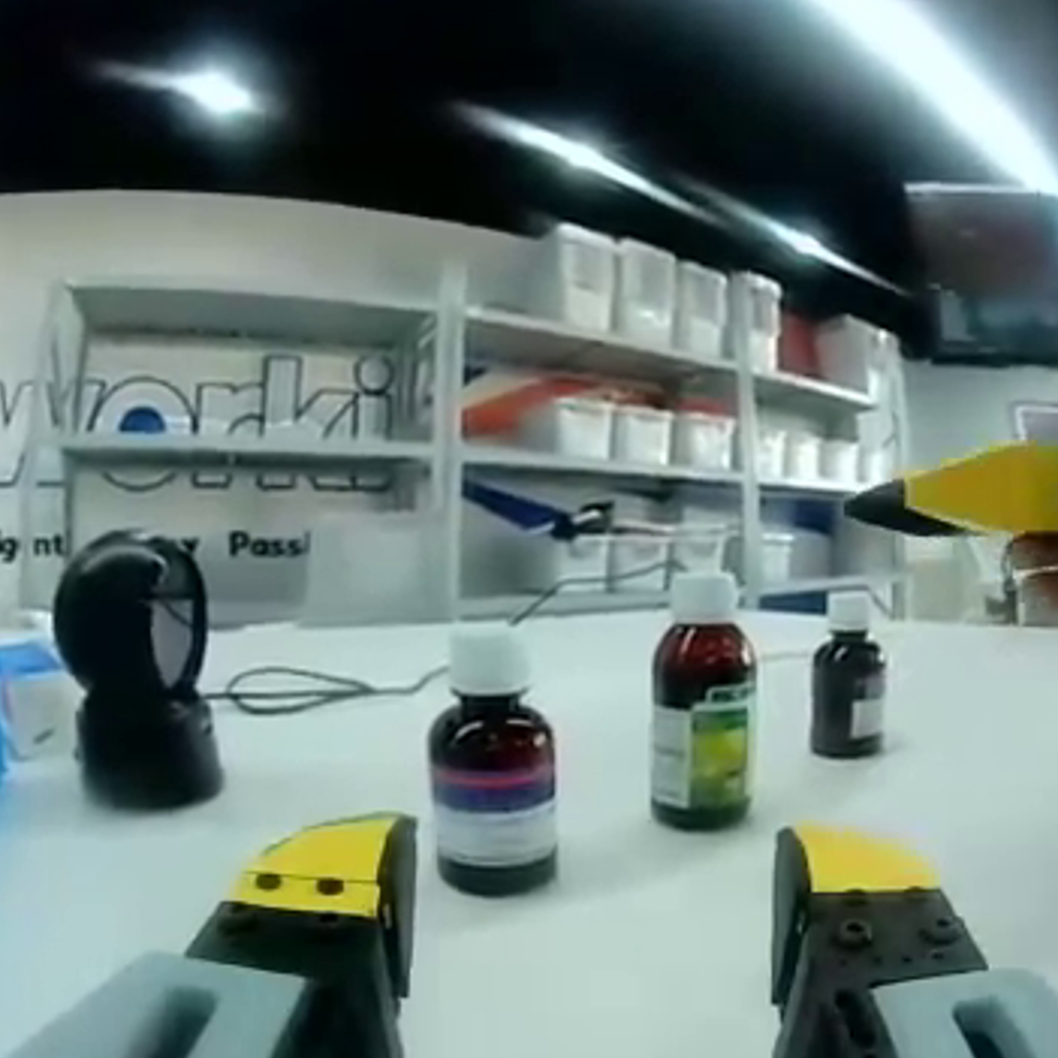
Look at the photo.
> What's the as-the-crow-flies distance from the black scanner located at <137, 670> to the green label located at <697, 724>?
I get 0.271m.
> From this photo, how wide is the green label located at <697, 724>?
Roughly 0.044m.
> Which lies at the greater depth: the smaller dark bottle located at <848, 676> or the black scanner located at <137, 670>?
The smaller dark bottle is the farther one.
